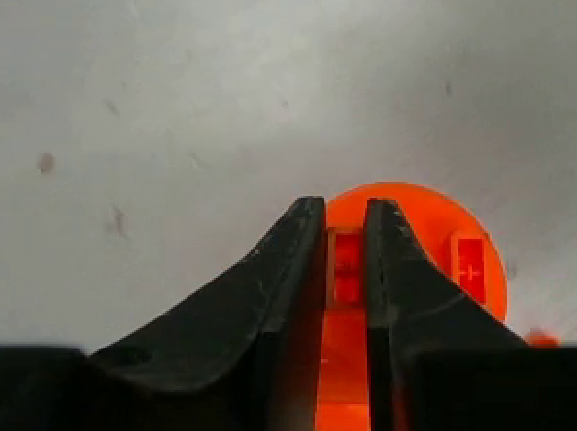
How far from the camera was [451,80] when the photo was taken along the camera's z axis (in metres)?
0.24

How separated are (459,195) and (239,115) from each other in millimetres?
73

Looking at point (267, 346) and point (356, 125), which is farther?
point (356, 125)

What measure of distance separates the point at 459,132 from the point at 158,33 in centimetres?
9.9

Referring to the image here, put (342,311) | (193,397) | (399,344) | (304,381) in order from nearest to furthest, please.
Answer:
(193,397) → (399,344) → (304,381) → (342,311)

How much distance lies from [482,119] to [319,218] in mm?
124

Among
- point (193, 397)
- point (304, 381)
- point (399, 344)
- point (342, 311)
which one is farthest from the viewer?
point (342, 311)

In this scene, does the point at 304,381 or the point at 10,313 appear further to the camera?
the point at 10,313

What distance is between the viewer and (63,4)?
9.30 inches

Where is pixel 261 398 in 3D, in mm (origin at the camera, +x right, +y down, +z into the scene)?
(-2, 16, 70)

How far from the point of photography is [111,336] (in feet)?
0.77

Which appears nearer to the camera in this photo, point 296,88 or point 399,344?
point 399,344

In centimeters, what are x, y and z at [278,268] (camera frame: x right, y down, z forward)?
(-0.1, 0.7, 10.7)

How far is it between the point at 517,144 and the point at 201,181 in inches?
3.96

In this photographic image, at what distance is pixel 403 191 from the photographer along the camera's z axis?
0.17 meters

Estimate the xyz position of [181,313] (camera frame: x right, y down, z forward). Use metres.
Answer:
(-0.012, 0.011, 0.094)

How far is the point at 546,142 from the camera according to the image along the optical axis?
0.782 feet

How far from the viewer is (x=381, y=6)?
23.9cm

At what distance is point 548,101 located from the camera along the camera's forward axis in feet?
0.78

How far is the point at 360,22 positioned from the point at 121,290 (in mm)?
109

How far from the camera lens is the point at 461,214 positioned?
16.3 centimetres

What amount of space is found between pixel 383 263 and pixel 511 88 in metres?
0.15

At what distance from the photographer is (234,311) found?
0.09 m
